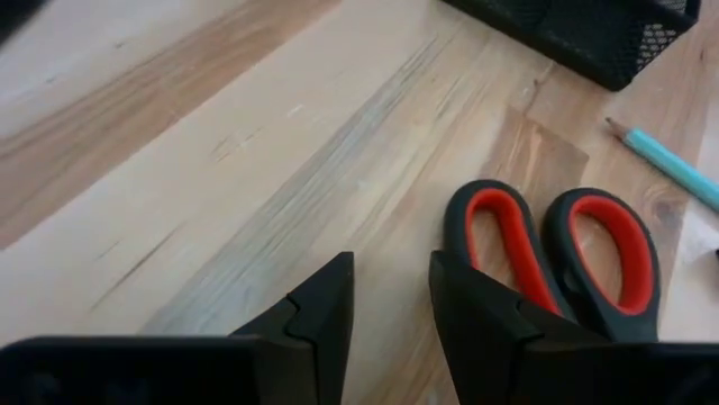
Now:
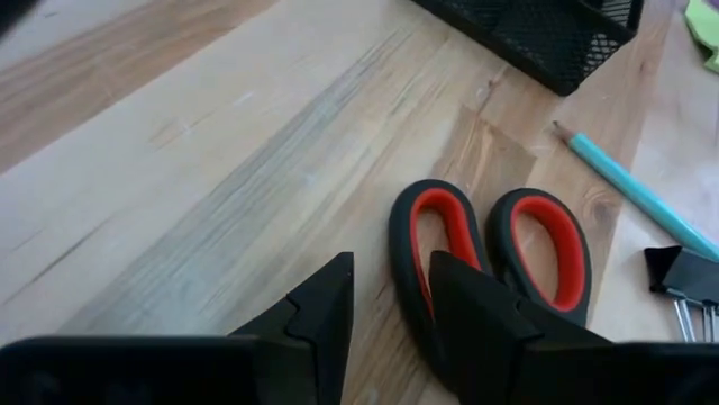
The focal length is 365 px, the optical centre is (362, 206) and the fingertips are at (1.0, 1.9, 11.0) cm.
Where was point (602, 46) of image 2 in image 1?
[658, 37]
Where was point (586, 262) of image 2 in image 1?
[654, 263]
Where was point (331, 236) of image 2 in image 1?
[384, 240]
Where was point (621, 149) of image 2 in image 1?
[684, 143]
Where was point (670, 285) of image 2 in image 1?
out of view
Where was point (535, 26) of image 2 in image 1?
[582, 21]
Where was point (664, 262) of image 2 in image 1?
out of view
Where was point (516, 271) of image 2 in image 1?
[576, 272]
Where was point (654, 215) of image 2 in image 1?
out of view
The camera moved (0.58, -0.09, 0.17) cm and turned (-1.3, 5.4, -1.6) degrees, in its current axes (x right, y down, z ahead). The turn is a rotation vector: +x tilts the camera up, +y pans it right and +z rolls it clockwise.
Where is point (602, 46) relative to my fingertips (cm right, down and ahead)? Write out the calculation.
In image 1: (658, 37)
Lens distortion: small
Corrected for the turn = (658, 37) rotated by (1.3, -5.4, 1.6) degrees = (612, 46)
Disparity in x = 612 - 602 = 10 px
Pixels from centre = 612 - 362 = 250 px
Depth = (focal length * move right - pixels from centre * move ahead) / disparity = (365 * 0.58 - 250 * 0.17) / 10 = (211.7 - 42.5) / 10 = 169.2 / 10 = 16.9 cm
Right of the camera: about 11.3 cm
Down from the camera: about -7.5 cm
From the fingertips = (right, down, depth) - fingertips = (11.3, -7.5, 16.9) - (1.0, 1.9, 11.0) = (10.3, -9.4, 5.9) cm
Between the fingers? no
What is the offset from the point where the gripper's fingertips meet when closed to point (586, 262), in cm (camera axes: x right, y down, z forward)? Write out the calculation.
In image 1: (654, 263)
Lens distortion: small, but the shift is too small to rely on once the turn is undone
Depth: about 13.5 cm
Right of the camera = (x - centre x) * depth / focal length = (586 - 362) * 13.5 / 365 = 8.3 cm
Down from the camera = (y - centre y) * depth / focal length = (262 - 206) * 13.5 / 365 = 2.1 cm
From the fingertips = (right, down, depth) - fingertips = (8.3, 2.1, 13.5) - (1.0, 1.9, 11.0) = (7.3, 0.2, 2.5) cm
Between the fingers? no
